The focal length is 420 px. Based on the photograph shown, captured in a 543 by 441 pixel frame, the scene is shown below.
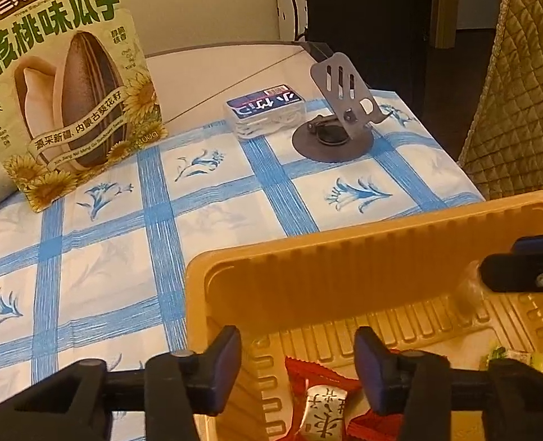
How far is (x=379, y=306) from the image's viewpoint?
288 millimetres

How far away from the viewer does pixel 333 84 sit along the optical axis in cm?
39.1

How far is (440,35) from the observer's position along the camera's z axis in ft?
7.846

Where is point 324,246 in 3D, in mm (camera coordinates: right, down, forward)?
(33, 16, 260)

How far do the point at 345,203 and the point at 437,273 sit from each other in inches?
4.79

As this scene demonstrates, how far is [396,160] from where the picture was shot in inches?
16.20

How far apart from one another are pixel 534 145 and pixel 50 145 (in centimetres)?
76.5

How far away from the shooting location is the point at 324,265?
0.266 metres

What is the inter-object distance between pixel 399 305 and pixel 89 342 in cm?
24.0

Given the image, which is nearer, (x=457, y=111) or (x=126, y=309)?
(x=126, y=309)

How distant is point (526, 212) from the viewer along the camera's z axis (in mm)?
264

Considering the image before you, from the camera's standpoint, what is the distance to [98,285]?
1.119 feet

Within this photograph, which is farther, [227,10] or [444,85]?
[444,85]

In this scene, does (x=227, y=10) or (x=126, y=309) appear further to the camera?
(x=227, y=10)

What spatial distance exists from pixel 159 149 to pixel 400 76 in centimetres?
65.2

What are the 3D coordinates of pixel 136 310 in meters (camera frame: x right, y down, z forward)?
(-0.109, 0.071, 0.318)

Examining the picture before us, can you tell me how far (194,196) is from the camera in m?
0.409
